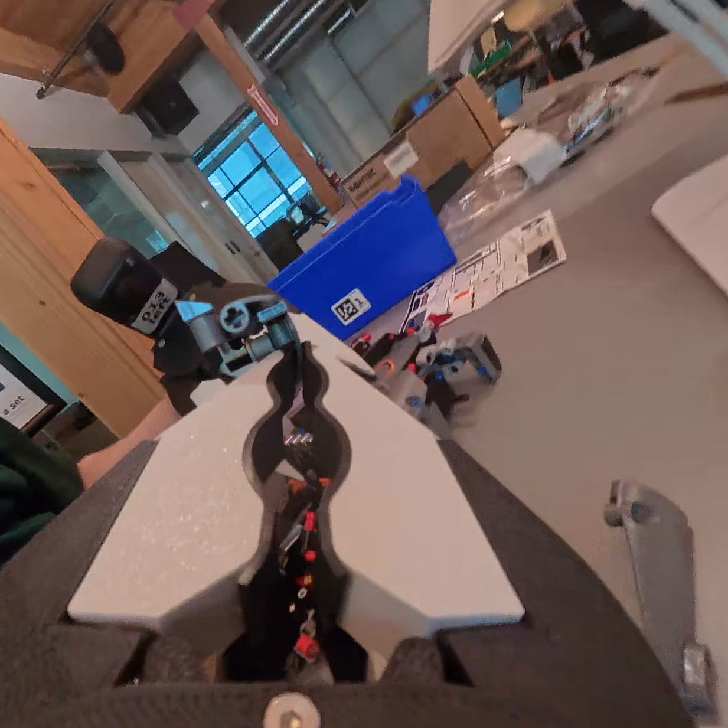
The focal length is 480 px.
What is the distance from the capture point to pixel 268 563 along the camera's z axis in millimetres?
219

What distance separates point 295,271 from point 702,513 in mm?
663

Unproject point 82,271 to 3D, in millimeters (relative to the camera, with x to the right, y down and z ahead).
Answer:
(-166, -53, 259)

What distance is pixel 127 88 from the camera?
4729 mm

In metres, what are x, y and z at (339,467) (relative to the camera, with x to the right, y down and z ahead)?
(-0.006, 0.022, 0.099)

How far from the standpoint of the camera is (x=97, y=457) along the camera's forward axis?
1.536 feet

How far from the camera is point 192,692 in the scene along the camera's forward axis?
47mm

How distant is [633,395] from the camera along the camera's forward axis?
0.235 metres

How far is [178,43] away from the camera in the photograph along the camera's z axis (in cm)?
462.5

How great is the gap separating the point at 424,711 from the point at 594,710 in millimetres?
21

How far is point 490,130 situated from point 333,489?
98.8cm

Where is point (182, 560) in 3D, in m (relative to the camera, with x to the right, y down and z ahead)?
(-0.027, 0.029, 0.066)

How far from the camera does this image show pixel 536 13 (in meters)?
0.317

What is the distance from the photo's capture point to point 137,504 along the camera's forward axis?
7.4cm

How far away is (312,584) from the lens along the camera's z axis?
0.203 m
